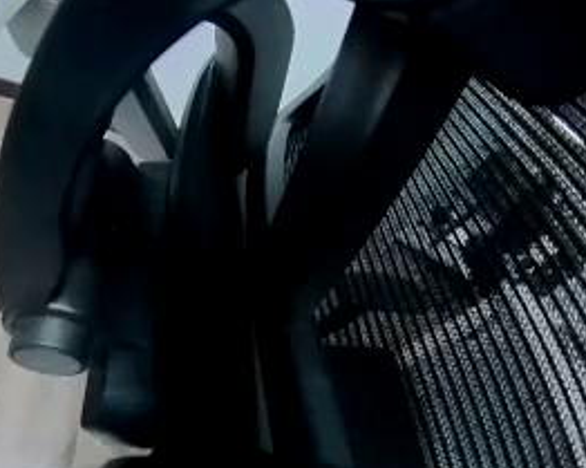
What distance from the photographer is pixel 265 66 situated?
15.5 centimetres

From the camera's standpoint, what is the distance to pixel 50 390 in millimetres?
674

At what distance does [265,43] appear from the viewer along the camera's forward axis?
14.2cm

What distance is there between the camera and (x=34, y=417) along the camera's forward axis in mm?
607

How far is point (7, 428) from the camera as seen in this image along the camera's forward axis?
0.546 m

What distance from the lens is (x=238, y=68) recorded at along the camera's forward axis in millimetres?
151

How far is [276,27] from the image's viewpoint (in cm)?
13.9

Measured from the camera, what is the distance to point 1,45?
3.721 ft
